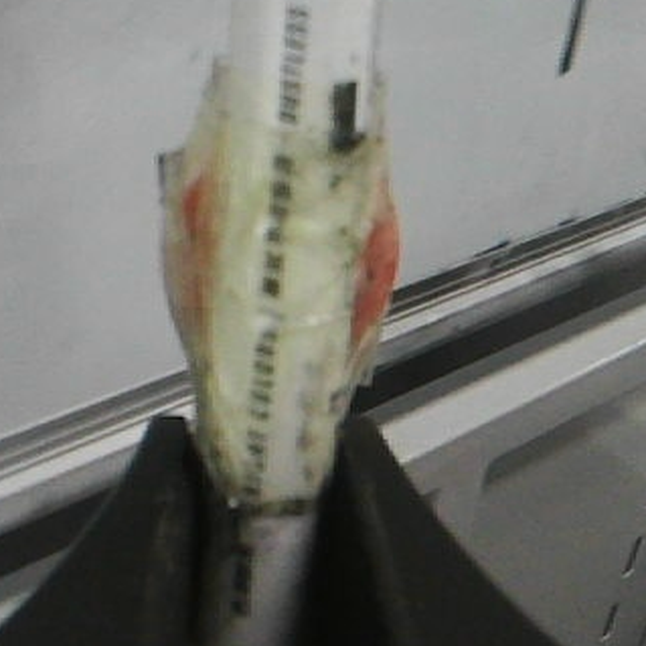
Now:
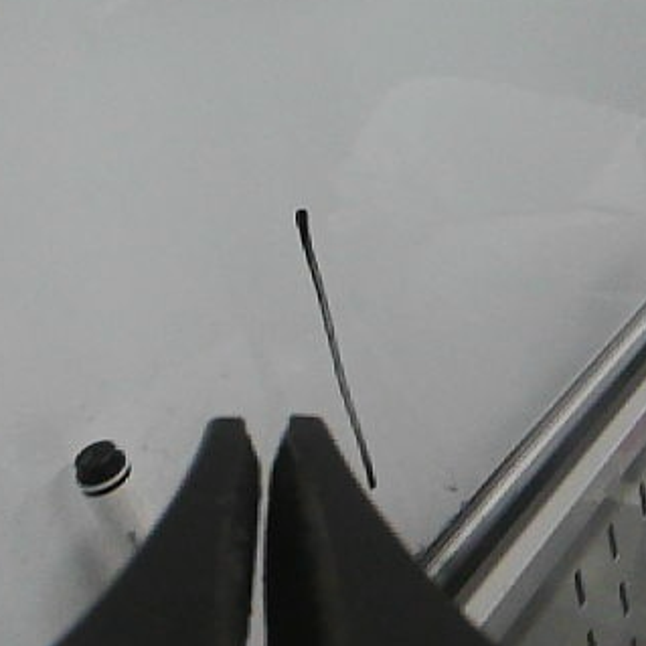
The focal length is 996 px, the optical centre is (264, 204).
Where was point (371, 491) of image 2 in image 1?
[561, 76]
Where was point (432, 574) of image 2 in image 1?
[572, 259]
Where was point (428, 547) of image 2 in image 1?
[581, 222]
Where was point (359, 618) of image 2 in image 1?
on the gripper
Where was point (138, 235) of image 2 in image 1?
out of view
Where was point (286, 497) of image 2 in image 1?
on the gripper
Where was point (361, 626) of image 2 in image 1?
on the gripper
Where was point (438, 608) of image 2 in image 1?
on the gripper
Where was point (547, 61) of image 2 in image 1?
out of view
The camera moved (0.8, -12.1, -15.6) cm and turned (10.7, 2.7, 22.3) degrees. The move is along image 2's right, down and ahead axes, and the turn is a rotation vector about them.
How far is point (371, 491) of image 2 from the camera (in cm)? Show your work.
In image 1: (561, 76)
Lens distortion: small
With the camera's turn undone = (561, 76) rotated by (-10.7, -2.7, -22.3) degrees = (474, 167)
Shift in y = 167 - 491 = -324 px
Pixels from centre = 167 - 204 = -37 px
Depth = (focal length * move down - pixels from centre * move ahead) / shift = (996 * (-12.1) - (-37) * (-15.6)) / (-324) = (-12051.6 - 577.2) / (-324) = -12628.8 / (-324) = 39.0 cm
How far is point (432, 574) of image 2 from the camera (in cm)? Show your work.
In image 1: (572, 259)
Lens distortion: small
With the camera's turn undone = (572, 259) rotated by (-10.7, -2.7, -22.3) degrees = (561, 329)
Shift in y = 329 - 574 = -245 px
Pixels from centre = 329 - 204 = 125 px
Depth = (focal length * move down - pixels from centre * move ahead) / shift = (996 * (-12.1) - 125 * (-15.6)) / (-245) = (-12051.6 - (-1950)) / (-245) = -10101.6 / (-245) = 41.2 cm
